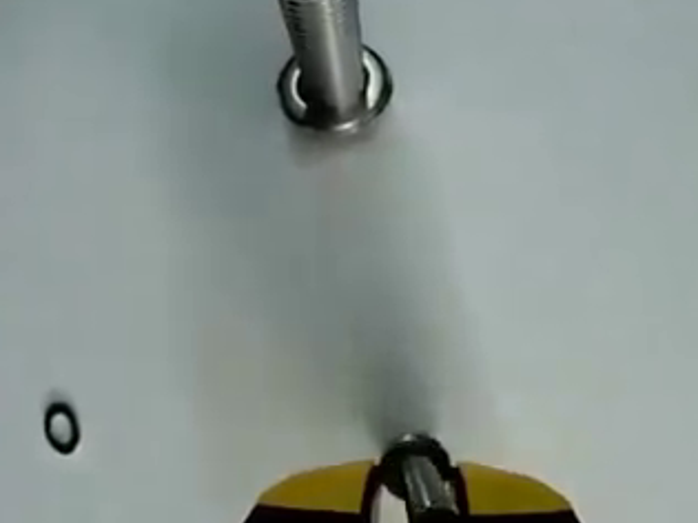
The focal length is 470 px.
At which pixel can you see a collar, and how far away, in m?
(333,91), 0.130 m

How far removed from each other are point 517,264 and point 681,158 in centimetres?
8.4

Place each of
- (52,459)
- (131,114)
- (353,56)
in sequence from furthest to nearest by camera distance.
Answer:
(131,114) > (52,459) > (353,56)

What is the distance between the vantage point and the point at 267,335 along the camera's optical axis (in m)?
0.143

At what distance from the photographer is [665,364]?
12.8cm

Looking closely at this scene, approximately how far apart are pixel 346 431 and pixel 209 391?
0.148 feet

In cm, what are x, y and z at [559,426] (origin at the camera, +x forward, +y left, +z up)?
(12.8, -6.4, -5.1)

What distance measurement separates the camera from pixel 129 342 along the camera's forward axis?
0.483 feet

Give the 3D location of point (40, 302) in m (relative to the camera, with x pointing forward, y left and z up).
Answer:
(0.154, 0.120, -0.015)

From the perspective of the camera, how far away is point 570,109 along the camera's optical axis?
152mm

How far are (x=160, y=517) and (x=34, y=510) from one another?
2.49 inches

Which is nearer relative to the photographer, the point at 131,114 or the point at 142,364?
the point at 142,364

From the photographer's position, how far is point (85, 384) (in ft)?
0.476

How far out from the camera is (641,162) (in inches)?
5.71

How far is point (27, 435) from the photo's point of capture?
143 mm

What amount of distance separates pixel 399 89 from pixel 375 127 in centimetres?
1.8

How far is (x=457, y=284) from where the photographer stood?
0.142 meters

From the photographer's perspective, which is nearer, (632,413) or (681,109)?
(632,413)

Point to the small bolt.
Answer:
[419,484]
